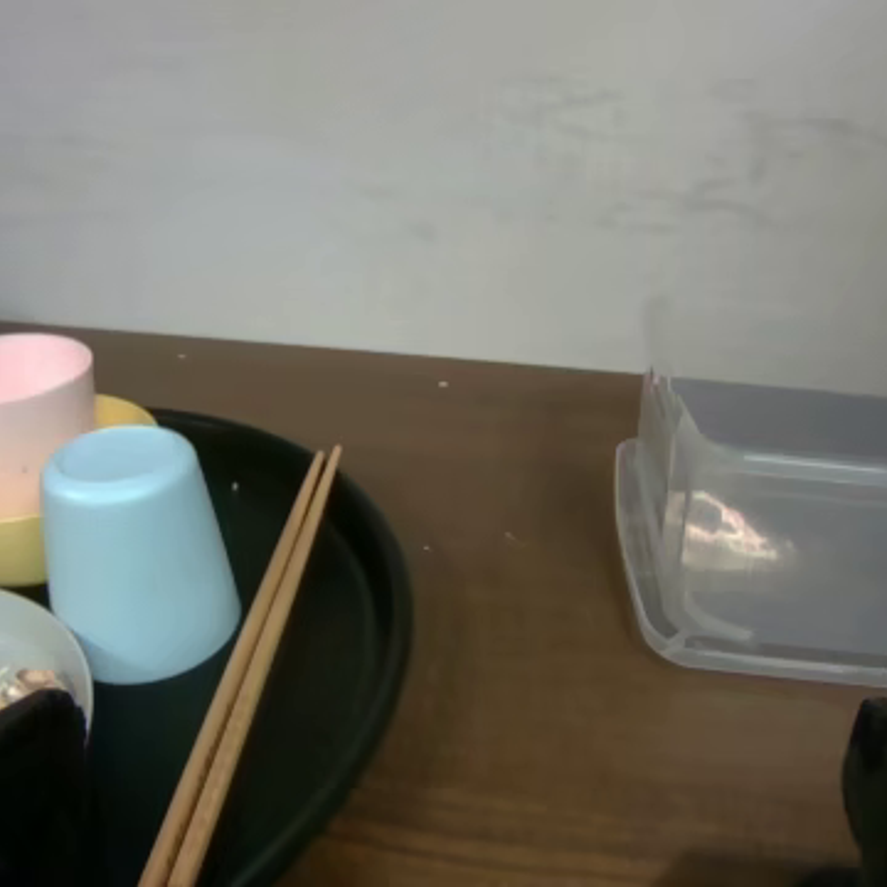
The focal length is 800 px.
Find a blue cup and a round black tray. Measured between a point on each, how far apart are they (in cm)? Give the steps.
Blue cup: at (149, 607), depth ≈ 30.4 cm
Round black tray: at (333, 686), depth ≈ 32.5 cm
Offset in the image plane ≈ 7.6 cm
Depth offset = 32.5 - 30.4 = 2.1 cm
Distance = sqrt(offset in the image plane^2 + depth offset^2) = sqrt(7.6^2 + 2.1^2) = 7.9 cm
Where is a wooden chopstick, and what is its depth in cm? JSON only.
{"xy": [163, 851], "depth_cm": 24.9}
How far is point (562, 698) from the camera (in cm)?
32.8
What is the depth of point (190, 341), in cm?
63.6
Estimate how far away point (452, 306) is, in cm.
61.0
